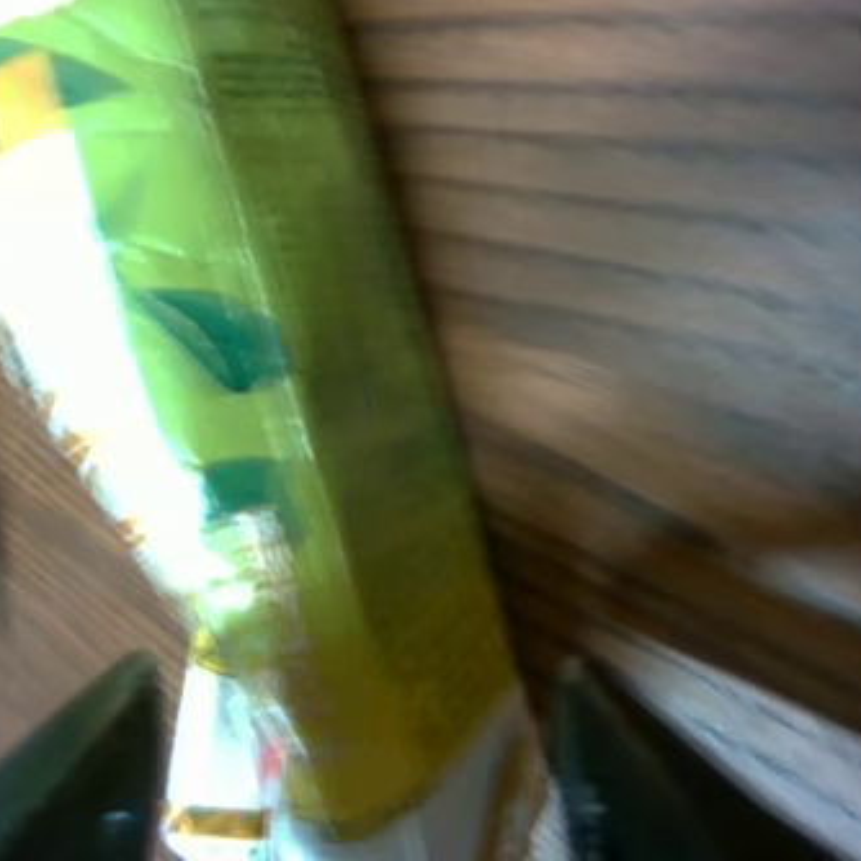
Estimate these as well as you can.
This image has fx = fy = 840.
Input: I want to know the distance between the gripper fingertips and the green packet located at (101, 73). Give it in cm.
Output: 7.2
